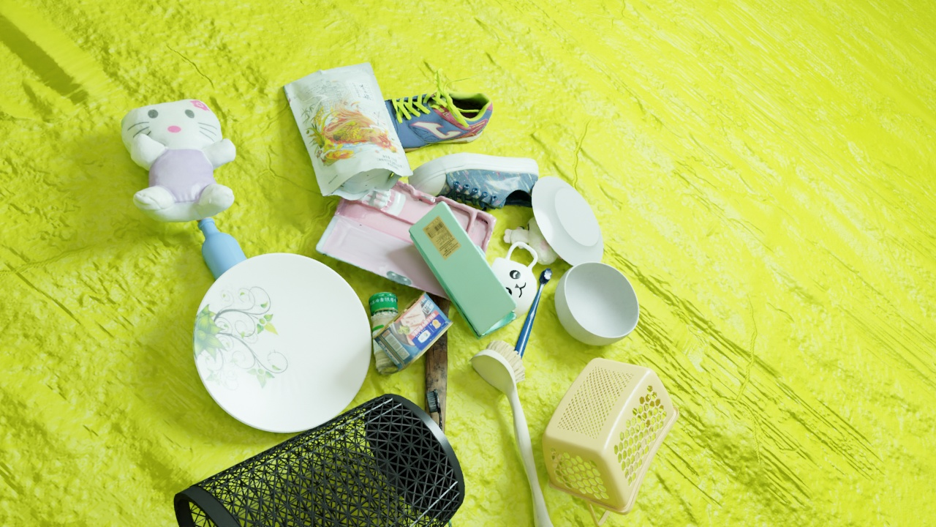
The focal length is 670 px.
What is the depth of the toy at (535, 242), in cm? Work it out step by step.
Edges: (504, 231), (558, 258)
Real span across the view ≈ 9.7 cm
Span in pixels = √((558 − 504)² + (258 − 231)²) = 60 px
Distance from the camera = focal length × real span / span in pixels = 670 × 9.7 / 60 = 108.3 cm
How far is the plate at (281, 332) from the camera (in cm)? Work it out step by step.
Edges: (281, 253), (281, 433)
Real span across the view ≈ 23.2 cm
Span in pixels = 433 − 253 = 180 px
Distance from the camera = focal length × real span / span in pixels = 670 × 23.2 / 180 = 86.4 cm
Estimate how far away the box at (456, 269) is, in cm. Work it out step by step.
Edges: (426, 214), (500, 328)
Real span across the view ≈ 18.6 cm
Span in pixels = √((500 − 426)² + (328 − 214)²) = 136 px
Distance from the camera = focal length × real span / span in pixels = 670 × 18.6 / 136 = 91.6 cm
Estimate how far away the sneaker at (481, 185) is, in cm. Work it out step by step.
Edges: (410, 176), (533, 186)
Real span across the view ≈ 19.8 cm
Span in pixels = √((533 − 410)² + (186 − 176)²) = 123 px
Distance from the camera = focal length × real span / span in pixels = 670 × 19.8 / 123 = 107.9 cm
